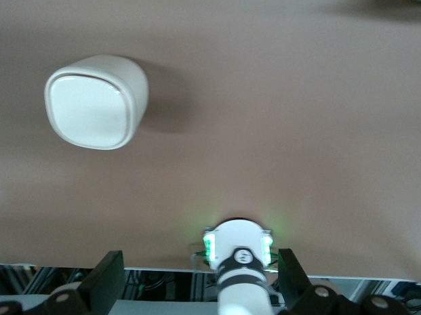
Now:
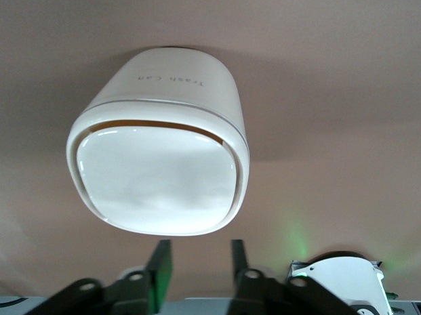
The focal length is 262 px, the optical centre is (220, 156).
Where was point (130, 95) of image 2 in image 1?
[79, 65]
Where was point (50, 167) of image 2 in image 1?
[29, 128]
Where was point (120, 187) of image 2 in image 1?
[69, 110]
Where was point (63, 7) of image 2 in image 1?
[54, 29]
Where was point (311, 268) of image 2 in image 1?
[216, 230]
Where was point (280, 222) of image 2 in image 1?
[189, 186]
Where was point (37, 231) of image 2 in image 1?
[8, 185]
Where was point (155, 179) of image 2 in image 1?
[86, 105]
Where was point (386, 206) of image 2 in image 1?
[258, 175]
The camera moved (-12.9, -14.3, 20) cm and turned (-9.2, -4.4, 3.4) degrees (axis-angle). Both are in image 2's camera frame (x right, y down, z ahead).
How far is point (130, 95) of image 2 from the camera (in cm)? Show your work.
Match in image 1: (79, 65)
Lens distortion: small
Corrected for the turn = (79, 65) rotated by (9.2, 4.4, -3.4) degrees = (89, 28)
Shift in y = 28 - 95 = -67 px
Pixels from centre = 28 - 156 = -128 px
Depth = (focal length * move down - pixels from centre * move ahead) / shift = (262 * (-14.3) - (-128) * 20) / (-67) = (-3746.6 - (-2560)) / (-67) = -1186.6 / (-67) = 17.7 cm
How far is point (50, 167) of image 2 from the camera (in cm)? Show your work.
Match in image 1: (29, 128)
Lens distortion: small
Corrected for the turn = (29, 128) rotated by (9.2, 4.4, -3.4) degrees = (51, 98)
Shift in y = 98 - 167 = -69 px
Pixels from centre = 98 - 156 = -58 px
Depth = (focal length * move down - pixels from centre * move ahead) / shift = (262 * (-14.3) - (-58) * 20) / (-69) = (-3746.6 - (-1160)) / (-69) = -2586.6 / (-69) = 37.5 cm
